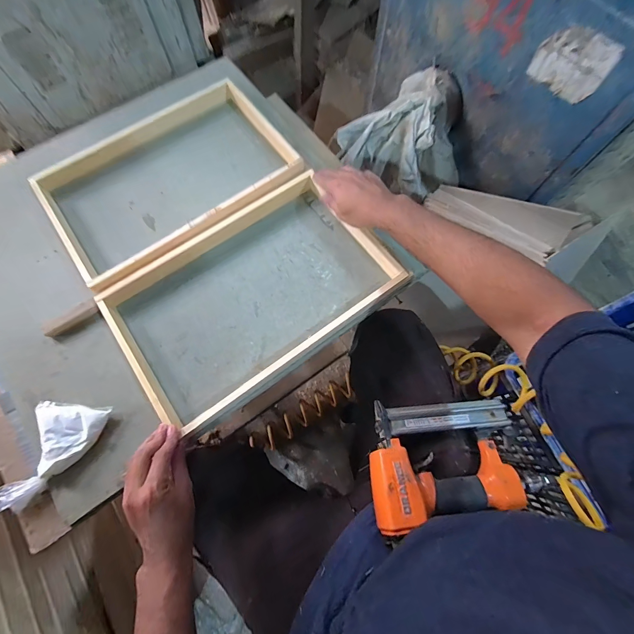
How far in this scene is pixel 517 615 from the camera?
0.23 meters

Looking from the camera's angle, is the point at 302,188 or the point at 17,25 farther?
the point at 17,25

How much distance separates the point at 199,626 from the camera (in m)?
0.72

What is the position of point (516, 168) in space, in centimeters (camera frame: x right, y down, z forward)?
(37.0, -27.6, 59.0)

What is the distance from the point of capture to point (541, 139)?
0.53m

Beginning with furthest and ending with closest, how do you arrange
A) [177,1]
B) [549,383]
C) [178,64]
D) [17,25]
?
[178,64] → [177,1] → [17,25] → [549,383]

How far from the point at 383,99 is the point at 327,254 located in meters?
0.51

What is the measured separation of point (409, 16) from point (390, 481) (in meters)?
0.80

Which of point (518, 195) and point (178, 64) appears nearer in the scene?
point (518, 195)

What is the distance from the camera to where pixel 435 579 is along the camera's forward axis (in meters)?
0.31

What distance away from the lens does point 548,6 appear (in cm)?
42.6

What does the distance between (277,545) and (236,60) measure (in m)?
1.41

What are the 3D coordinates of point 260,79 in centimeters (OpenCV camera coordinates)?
(-20.8, -88.2, 117.9)

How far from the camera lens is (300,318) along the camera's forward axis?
0.48 m

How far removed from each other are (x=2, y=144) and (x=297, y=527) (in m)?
1.40

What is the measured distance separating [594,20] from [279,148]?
17.90 inches

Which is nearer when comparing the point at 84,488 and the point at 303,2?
the point at 84,488

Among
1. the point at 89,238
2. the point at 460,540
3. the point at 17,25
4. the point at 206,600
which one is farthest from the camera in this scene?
the point at 17,25

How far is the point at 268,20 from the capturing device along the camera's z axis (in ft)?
3.54

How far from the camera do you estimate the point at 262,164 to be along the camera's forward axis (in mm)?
586

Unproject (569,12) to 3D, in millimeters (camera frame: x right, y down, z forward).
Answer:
(327, -395, 412)

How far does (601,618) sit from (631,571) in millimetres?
34

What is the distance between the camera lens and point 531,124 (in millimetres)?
529
